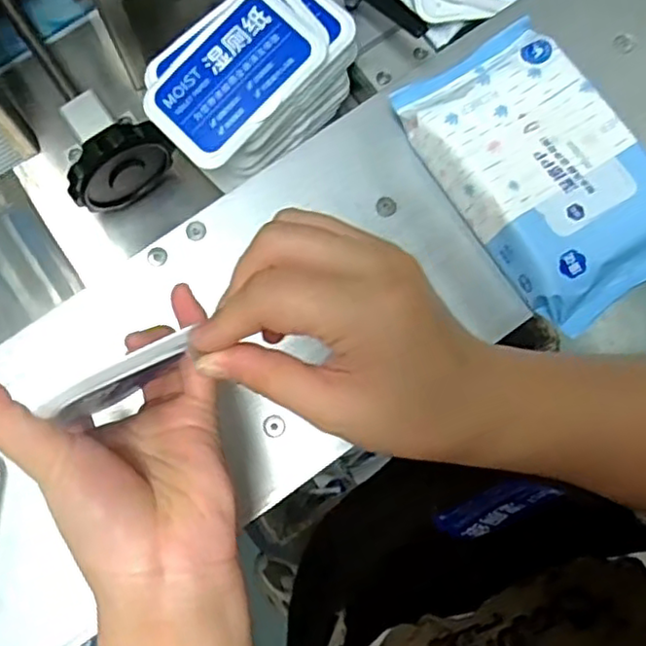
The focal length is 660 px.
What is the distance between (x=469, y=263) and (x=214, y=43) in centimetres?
21.6

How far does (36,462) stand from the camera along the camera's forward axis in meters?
0.244

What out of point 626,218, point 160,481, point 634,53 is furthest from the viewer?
point 634,53

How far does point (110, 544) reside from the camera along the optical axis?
0.240 m

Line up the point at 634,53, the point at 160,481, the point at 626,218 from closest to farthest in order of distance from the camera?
the point at 160,481, the point at 626,218, the point at 634,53

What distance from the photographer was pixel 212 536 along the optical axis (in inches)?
9.90

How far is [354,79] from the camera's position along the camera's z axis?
474 mm

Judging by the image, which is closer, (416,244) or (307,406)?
(307,406)

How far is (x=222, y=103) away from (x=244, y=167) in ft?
0.165

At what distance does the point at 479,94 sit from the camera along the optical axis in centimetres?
40.8

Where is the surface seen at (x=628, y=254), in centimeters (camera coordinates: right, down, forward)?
(17.9, -4.0, 39.7)

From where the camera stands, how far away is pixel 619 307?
1.366 m

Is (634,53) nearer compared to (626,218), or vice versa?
(626,218)

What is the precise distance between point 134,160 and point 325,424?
27.1 centimetres

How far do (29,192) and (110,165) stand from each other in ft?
0.316

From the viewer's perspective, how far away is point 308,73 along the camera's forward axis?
16.36 inches

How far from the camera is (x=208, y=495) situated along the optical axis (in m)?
0.257

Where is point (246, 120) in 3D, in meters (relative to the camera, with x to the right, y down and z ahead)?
(-0.048, -0.127, 0.410)

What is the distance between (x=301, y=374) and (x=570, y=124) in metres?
0.262

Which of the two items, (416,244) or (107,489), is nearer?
(107,489)

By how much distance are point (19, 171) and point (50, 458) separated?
1.041ft

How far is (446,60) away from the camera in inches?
17.64

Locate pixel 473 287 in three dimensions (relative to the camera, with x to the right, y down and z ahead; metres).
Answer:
(0.096, -0.023, 0.427)
